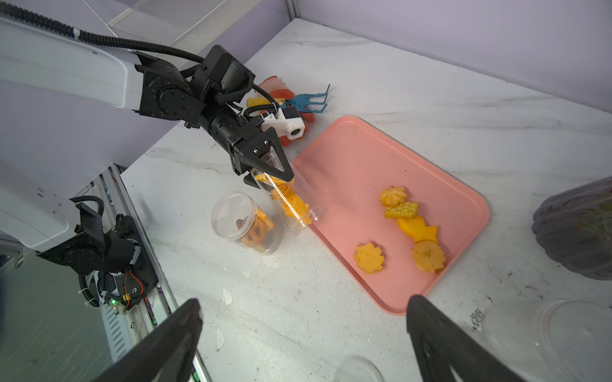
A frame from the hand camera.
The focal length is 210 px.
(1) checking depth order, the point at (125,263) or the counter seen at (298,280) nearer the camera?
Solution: The counter seen at (298,280) is closer to the camera.
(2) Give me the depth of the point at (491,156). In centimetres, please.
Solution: It's 35.8 cm away.
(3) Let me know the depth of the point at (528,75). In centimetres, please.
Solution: About 39.7 cm from the camera.
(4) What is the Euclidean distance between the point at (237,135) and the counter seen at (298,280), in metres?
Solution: approx 0.234 m
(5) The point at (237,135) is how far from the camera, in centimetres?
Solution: The point at (237,135) sits about 30.8 cm away.
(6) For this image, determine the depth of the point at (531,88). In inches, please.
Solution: 16.0 in, roughly.
